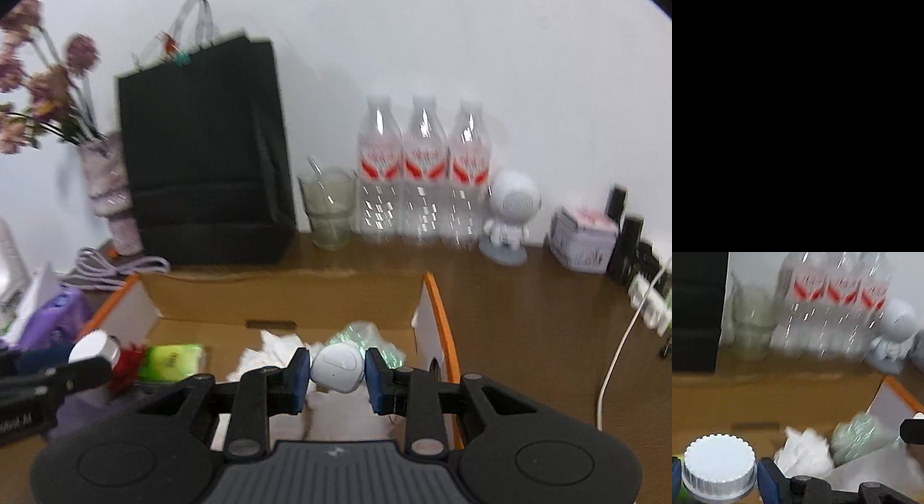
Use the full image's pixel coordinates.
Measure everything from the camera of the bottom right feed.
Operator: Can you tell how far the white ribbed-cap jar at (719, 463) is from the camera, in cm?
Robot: 14.4 cm
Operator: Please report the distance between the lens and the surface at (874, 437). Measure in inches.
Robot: 13.4 in
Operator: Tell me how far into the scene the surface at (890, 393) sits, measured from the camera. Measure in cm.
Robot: 38.5 cm
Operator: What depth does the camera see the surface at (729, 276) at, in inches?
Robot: 19.7 in
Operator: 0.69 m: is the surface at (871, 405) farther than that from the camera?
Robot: no
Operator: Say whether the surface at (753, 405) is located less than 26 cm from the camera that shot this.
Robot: no
